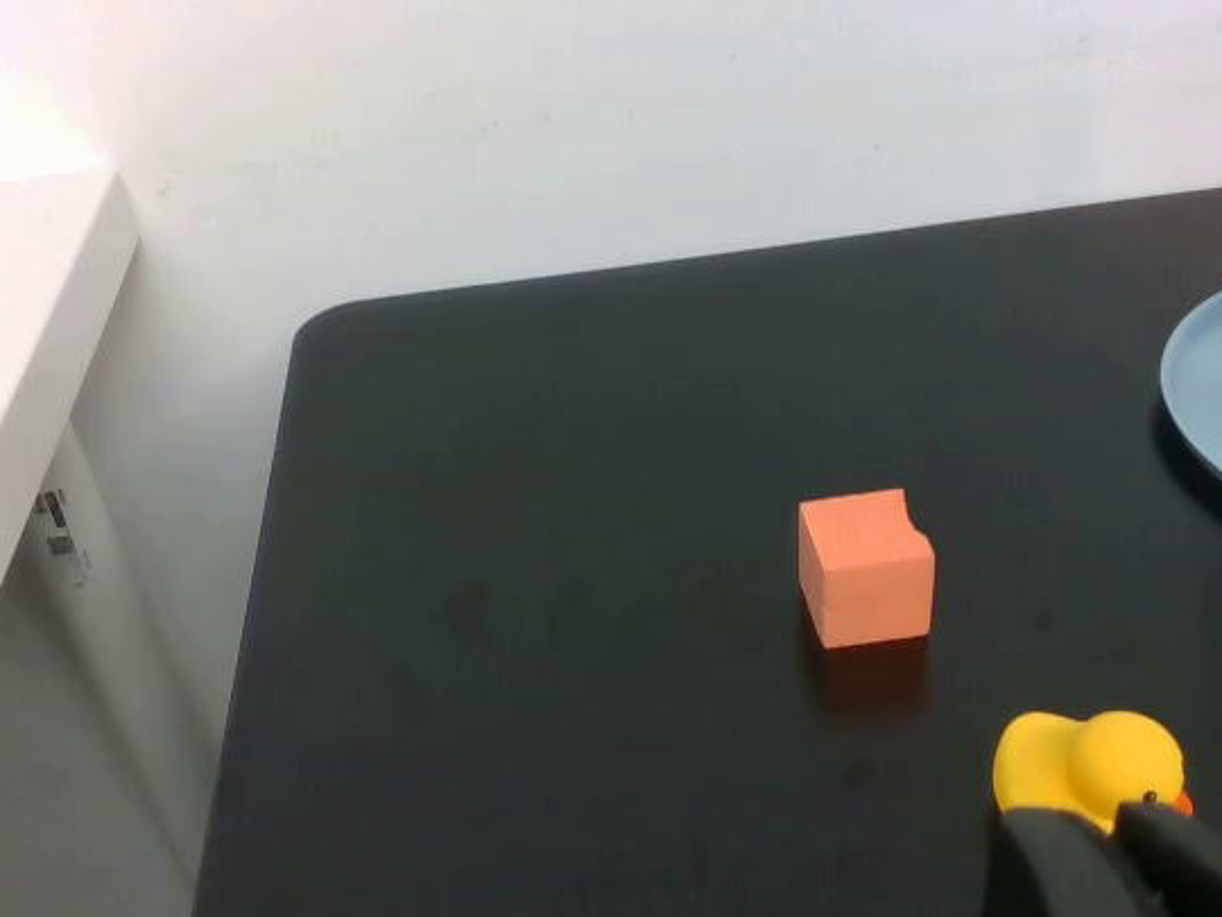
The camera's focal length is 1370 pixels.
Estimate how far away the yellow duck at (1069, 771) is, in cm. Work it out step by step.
Real size ≈ 5.3 cm
Endpoints: (994, 774), (1181, 769)
Size in pixels = √((1181 − 994)² + (774 − 769)²) = 187 px
Distance from the camera = focal length × real size ÷ size in pixels = 1370 × 5.3 ÷ 187 = 38.8 cm
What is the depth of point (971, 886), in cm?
41.1
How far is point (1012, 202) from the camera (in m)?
0.736
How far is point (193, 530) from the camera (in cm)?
85.3
